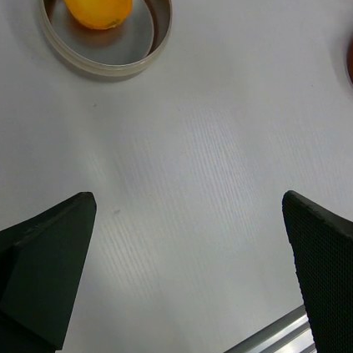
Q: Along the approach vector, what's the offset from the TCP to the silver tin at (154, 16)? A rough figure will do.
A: To be level with the silver tin at (154, 16), the gripper must still advance 24 cm.
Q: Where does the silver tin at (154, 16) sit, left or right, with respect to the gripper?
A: Aligning the TCP with the silver tin at (154, 16) requires a shift to the left.
